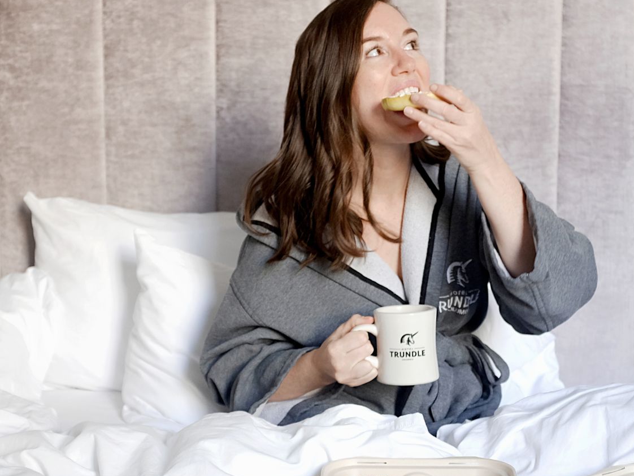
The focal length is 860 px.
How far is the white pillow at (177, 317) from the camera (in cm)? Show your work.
Endpoints: (180, 249), (164, 427)
Real size ≈ 33.5 cm
Apparent size = √((180 − 164)² + (427 − 249)²) = 179 px
Distance from the camera = focal length × real size / apparent size = 860 × 33.5 / 179 = 160.9 cm
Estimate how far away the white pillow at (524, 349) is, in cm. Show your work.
Endpoints: (489, 289), (527, 396)
Real size ≈ 21.0 cm
Apparent size = √((527 − 489)² + (396 − 289)²) = 114 px
Distance from the camera = focal length × real size / apparent size = 860 × 21.0 / 114 = 158.4 cm
